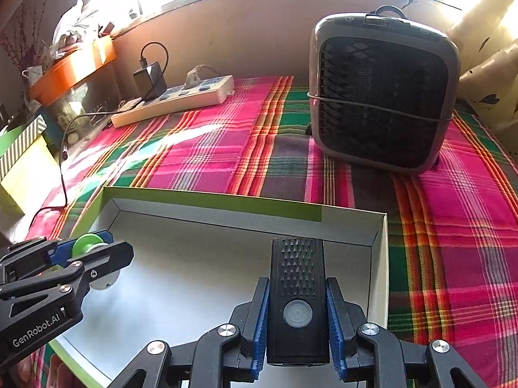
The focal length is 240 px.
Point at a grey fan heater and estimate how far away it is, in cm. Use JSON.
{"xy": [380, 98], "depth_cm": 14.4}
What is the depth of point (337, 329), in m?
0.080
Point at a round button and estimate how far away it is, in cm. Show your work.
Position in the image: (298, 314)
Opposite edges: (287, 303), (308, 324)
Size in pixels = sqrt((308 - 287)^2 + (324 - 303)^2) = 30 px
Physical size ≈ 1.3 cm
Depth = focal length * physical size / size in pixels = 240 * 1.3 / 30 = 10.4 cm
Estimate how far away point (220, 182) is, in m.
0.205
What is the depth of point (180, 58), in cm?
38.9
